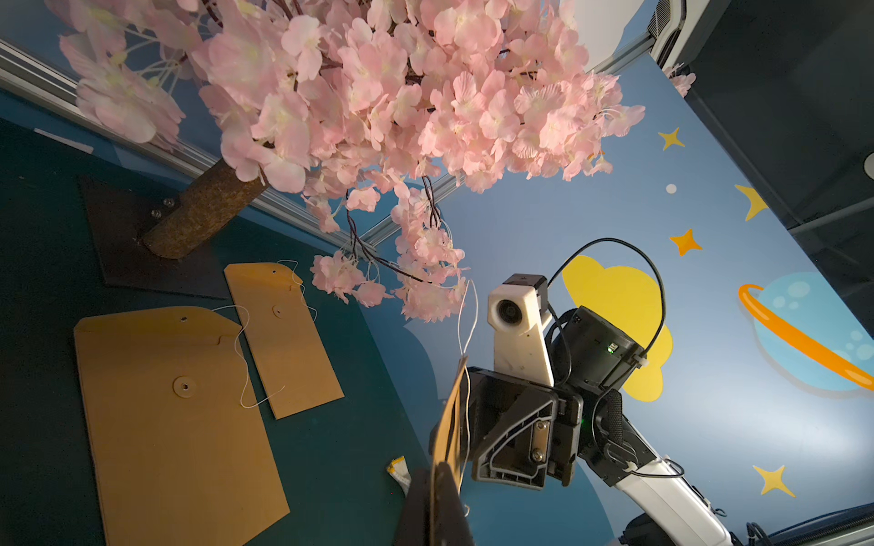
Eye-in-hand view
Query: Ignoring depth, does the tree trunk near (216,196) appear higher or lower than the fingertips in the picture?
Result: higher
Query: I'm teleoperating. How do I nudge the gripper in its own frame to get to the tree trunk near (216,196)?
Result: left by 24.6 centimetres; up by 2.6 centimetres; forward by 30.0 centimetres
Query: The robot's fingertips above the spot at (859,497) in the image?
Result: yes
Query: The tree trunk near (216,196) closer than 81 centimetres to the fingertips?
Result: yes
